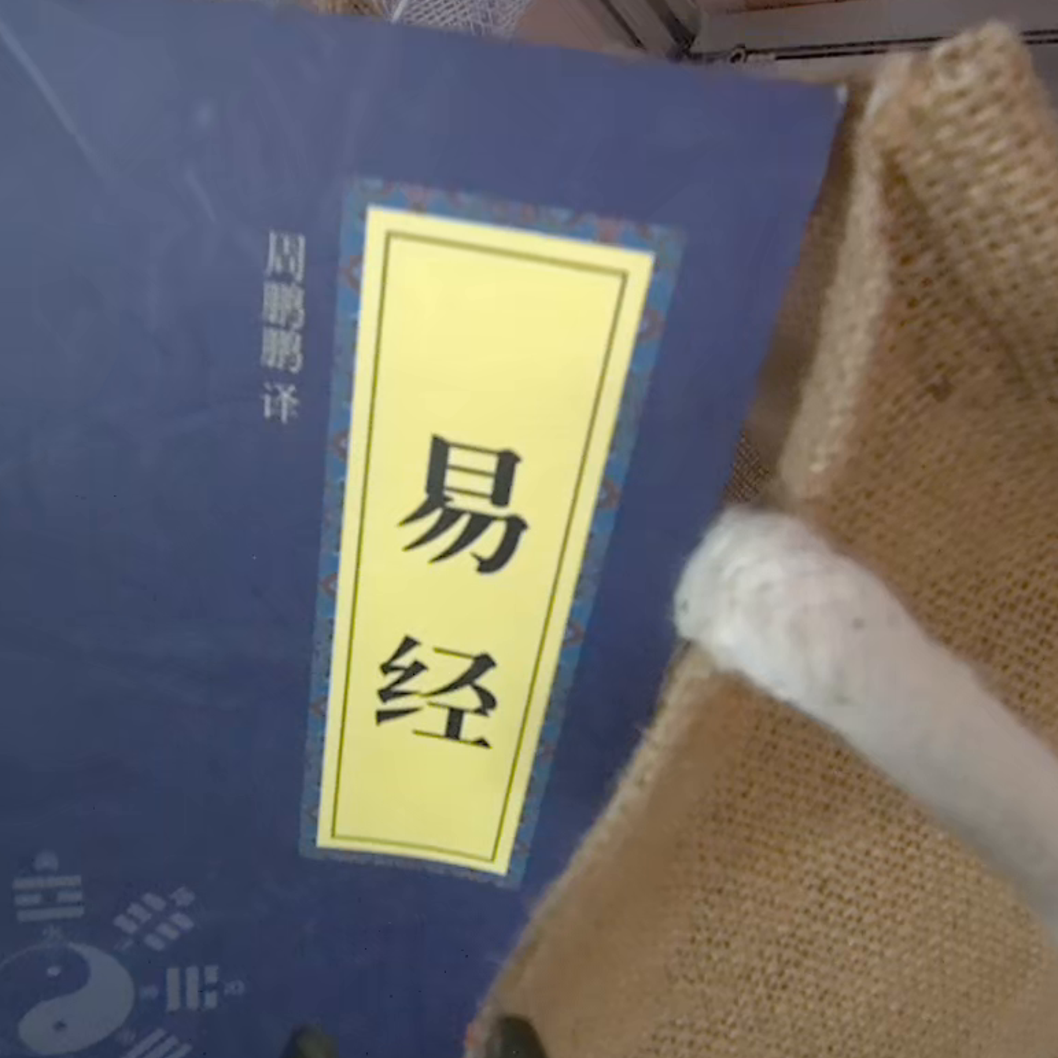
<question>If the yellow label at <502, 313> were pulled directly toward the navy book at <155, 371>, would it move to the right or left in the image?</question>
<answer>left</answer>
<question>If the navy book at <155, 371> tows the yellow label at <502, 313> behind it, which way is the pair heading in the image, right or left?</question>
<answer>left</answer>
